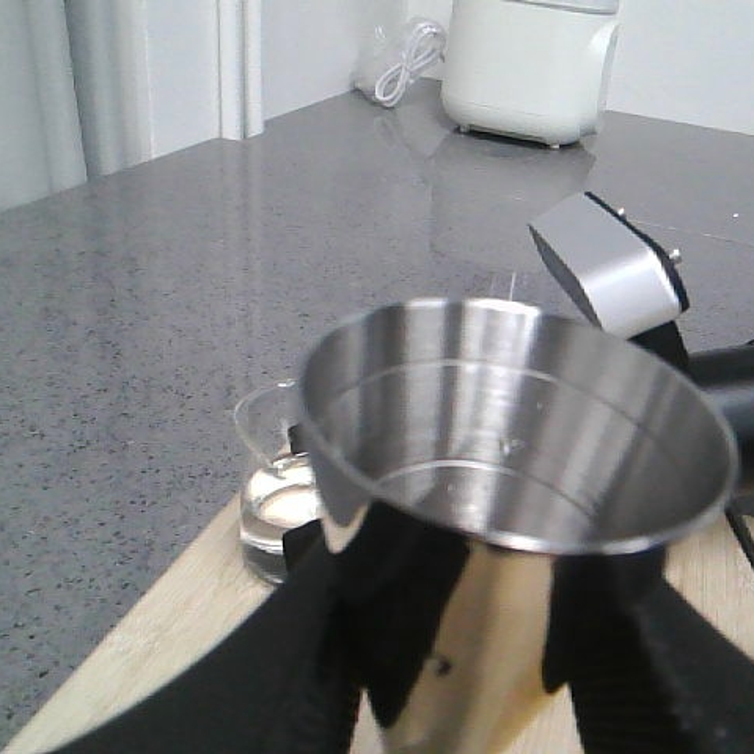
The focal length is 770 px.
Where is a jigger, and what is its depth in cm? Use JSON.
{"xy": [514, 459], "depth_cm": 10.6}
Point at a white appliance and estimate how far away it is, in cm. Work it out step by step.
Position in the image: (528, 62)
Edge pixels: (446, 53), (608, 76)
Span in the image = √((608 − 446)² + (76 − 53)²) = 164 px
Actual span ≈ 20.2 cm
Depth = focal length × actual span / span in the image = 770 × 20.2 / 164 = 94.8 cm
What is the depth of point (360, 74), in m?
1.11
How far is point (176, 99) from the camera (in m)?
0.76
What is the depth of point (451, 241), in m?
0.65
